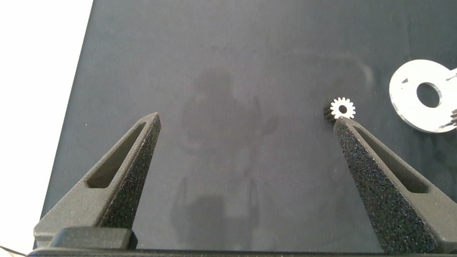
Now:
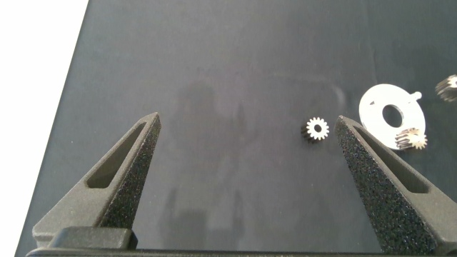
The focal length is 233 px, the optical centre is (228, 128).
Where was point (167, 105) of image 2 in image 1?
[181, 86]
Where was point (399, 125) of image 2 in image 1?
[436, 105]
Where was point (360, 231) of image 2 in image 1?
hidden
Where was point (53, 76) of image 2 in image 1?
[65, 57]
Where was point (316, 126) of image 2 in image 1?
[341, 107]
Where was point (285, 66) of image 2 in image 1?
[307, 42]
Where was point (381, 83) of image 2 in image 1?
[416, 59]
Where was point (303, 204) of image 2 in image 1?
[326, 190]
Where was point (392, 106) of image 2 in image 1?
[428, 83]
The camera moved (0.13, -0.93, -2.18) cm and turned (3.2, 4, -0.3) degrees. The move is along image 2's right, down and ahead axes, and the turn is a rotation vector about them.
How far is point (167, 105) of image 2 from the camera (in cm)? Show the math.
Same point in image 1: (181, 86)
Lens distortion: small
With the camera's turn undone = (181, 86) rotated by (-3.2, -4, 0.3) degrees = (164, 98)
Parallax in y = 98 - 105 = -7 px, too small to triangulate
Depth ≈ 41.3 cm
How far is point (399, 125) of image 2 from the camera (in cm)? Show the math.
Same point in image 1: (436, 105)
Lens distortion: small
With the camera's turn undone = (436, 105) rotated by (-3.2, -4, 0.3) degrees = (408, 120)
Parallax in x = 408 - 399 = 9 px, too small to triangulate
Depth ≈ 46.8 cm
